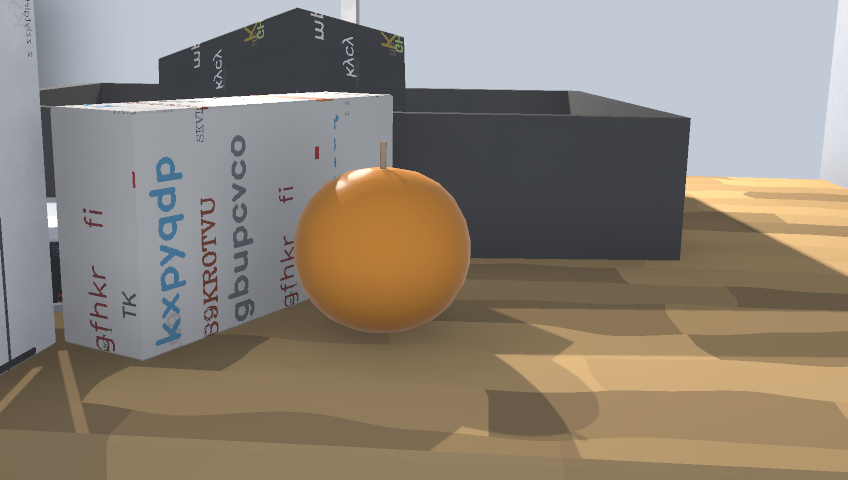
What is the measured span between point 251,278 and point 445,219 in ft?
0.275

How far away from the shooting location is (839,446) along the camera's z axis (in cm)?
26.0

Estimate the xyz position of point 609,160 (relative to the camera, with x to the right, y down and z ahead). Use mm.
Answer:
(96, -41, 476)

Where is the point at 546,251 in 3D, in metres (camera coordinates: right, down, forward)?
(0.064, 0.006, 0.485)

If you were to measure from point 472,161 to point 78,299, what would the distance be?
21.7 centimetres

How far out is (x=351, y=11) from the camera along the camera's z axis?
3164mm

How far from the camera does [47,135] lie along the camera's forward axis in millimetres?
466

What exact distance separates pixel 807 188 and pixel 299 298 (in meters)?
0.525

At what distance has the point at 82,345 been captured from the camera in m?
0.332

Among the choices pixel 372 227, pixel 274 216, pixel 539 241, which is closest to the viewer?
pixel 372 227

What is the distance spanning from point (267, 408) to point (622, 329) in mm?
153

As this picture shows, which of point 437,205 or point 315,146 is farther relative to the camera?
point 315,146

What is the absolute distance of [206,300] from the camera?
342 millimetres

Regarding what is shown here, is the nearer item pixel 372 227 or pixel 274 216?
pixel 372 227

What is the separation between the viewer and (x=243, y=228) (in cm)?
35.5

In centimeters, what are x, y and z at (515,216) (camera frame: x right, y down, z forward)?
(4.8, -1.2, 48.1)

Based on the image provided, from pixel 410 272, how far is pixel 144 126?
103 mm

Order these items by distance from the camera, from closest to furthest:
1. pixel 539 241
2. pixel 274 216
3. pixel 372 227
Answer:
pixel 372 227
pixel 274 216
pixel 539 241

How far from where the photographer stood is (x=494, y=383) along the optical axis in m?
0.304

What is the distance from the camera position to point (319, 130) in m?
0.391

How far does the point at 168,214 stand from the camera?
0.320 metres
